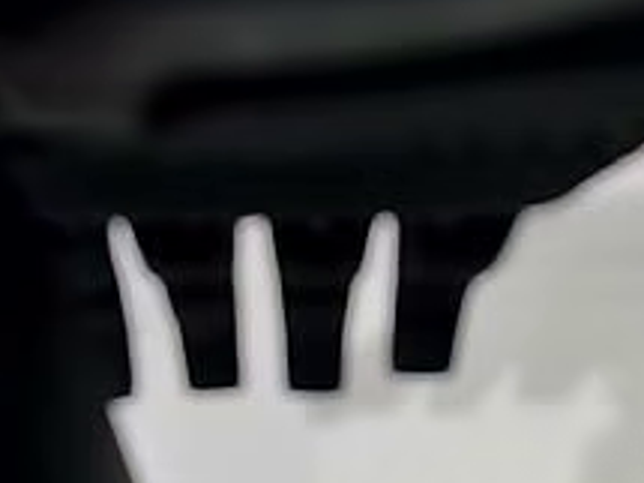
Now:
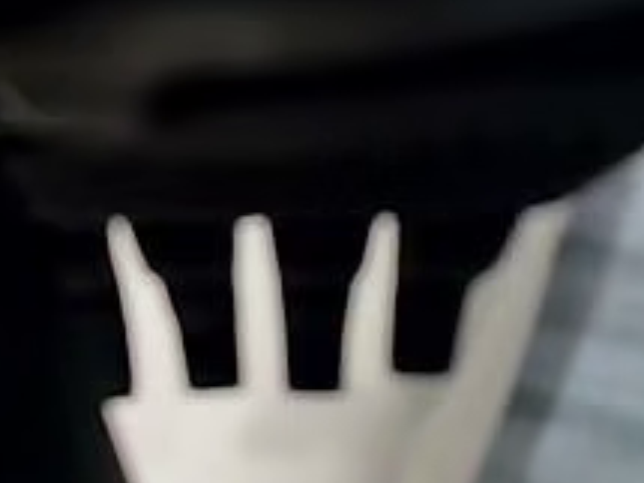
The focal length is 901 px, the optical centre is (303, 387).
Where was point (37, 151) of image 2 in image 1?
on the gripper
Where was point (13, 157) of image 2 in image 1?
on the gripper
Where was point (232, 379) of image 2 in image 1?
on the gripper
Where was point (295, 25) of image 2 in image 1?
on the gripper
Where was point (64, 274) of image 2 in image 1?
on the gripper
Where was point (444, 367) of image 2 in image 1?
on the gripper
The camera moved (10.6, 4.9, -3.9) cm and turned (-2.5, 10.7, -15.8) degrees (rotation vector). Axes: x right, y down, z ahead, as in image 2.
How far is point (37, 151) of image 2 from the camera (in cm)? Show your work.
Match in image 1: it moves with the camera, so can't triangulate
Depth ~ 6.4 cm
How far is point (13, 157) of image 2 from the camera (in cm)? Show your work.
Match in image 1: it moves with the camera, so can't triangulate
Depth ~ 6.6 cm
